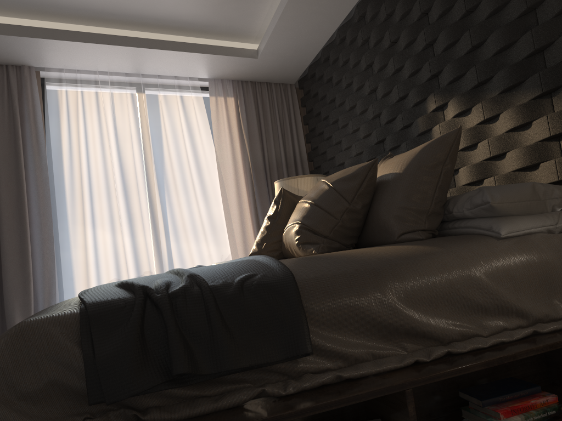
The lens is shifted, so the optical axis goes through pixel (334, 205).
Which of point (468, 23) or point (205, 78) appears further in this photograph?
point (205, 78)

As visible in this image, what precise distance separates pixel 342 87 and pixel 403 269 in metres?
2.94

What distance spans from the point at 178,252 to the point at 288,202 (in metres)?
2.36

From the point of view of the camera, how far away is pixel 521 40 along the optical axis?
7.40ft

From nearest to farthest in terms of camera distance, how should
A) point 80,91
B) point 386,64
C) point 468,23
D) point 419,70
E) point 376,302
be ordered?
1. point 376,302
2. point 468,23
3. point 419,70
4. point 386,64
5. point 80,91

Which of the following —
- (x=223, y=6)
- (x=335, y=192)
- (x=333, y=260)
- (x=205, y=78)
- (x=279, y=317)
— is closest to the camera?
(x=279, y=317)

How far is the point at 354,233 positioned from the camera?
7.34 feet

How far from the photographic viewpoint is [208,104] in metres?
21.6

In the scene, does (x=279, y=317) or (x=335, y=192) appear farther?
(x=335, y=192)

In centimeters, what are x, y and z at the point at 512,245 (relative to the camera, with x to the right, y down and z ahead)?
(65, 15, 175)

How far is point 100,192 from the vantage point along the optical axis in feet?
13.8

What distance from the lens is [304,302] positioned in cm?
140

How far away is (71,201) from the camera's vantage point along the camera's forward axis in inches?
161

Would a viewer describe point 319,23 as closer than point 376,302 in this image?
No

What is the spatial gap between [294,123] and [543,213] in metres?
3.63

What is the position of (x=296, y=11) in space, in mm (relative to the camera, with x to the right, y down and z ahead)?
(-289, -1508, 3749)

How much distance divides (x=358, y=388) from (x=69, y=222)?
142 inches

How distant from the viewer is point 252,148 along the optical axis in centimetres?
497

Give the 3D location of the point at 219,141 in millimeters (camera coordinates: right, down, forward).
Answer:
(-1140, -636, 4794)

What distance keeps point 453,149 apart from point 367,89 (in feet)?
5.83

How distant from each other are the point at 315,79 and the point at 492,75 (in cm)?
266

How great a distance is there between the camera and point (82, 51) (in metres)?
3.91

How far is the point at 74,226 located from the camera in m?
4.05
